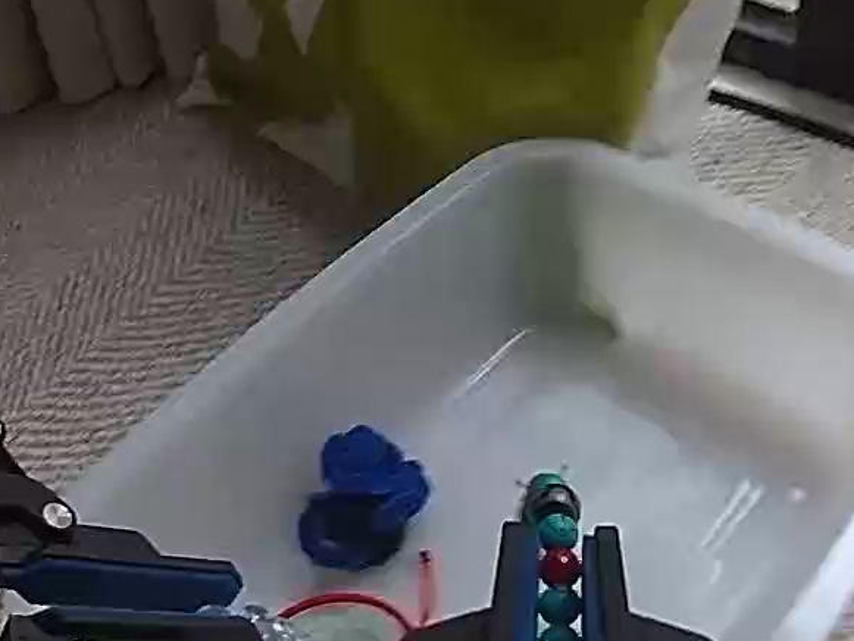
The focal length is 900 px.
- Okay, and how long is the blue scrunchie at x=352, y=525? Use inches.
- 2.0 in
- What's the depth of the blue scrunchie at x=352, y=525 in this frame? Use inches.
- 12.0 in
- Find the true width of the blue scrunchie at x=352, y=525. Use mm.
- 33 mm
